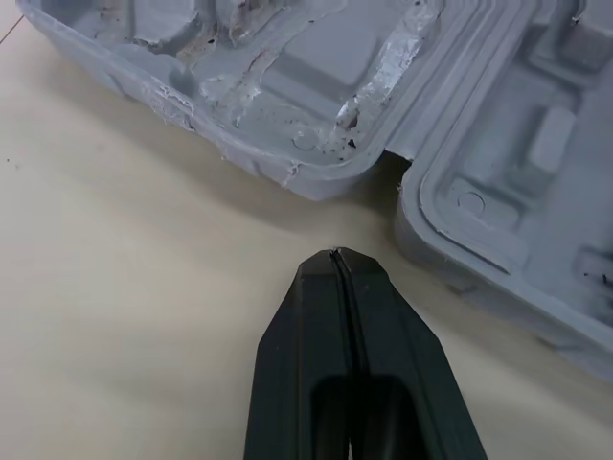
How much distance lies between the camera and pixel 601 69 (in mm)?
122

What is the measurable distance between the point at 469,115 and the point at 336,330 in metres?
0.074

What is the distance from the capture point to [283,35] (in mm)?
121

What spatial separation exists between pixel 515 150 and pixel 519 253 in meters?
0.038

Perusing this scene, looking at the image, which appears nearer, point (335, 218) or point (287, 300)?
point (287, 300)

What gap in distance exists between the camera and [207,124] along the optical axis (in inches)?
3.42

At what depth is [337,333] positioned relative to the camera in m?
0.063

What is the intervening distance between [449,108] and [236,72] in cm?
6.4

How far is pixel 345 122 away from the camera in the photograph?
111 millimetres

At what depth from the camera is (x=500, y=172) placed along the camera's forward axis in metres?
0.110

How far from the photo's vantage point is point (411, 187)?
89 mm

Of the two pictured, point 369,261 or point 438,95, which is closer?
point 369,261

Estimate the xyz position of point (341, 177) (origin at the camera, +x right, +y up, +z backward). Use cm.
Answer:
(0.9, 1.2, -8.8)

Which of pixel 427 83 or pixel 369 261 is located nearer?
pixel 369 261

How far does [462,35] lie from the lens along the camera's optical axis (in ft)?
0.382

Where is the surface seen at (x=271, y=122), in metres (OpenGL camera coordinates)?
(-0.009, 0.032, -0.110)

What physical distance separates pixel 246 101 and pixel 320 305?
71 mm

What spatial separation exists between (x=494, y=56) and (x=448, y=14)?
0.076ft

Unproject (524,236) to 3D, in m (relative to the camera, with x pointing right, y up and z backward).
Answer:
(0.062, -0.002, -0.103)

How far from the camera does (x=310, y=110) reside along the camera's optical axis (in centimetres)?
11.1

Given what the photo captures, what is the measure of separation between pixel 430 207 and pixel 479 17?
3.03 inches
